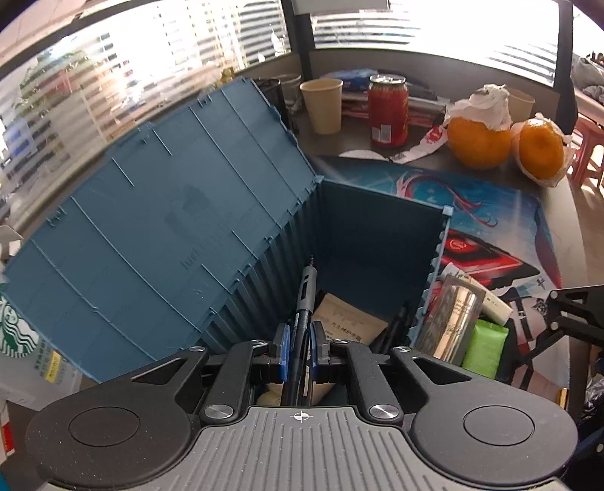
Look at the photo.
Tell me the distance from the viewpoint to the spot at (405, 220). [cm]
20.6
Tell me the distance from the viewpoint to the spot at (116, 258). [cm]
11.9
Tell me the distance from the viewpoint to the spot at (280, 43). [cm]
53.9
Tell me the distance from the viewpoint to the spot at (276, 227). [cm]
19.3
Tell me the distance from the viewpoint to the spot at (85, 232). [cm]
10.7
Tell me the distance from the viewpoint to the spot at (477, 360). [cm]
18.5
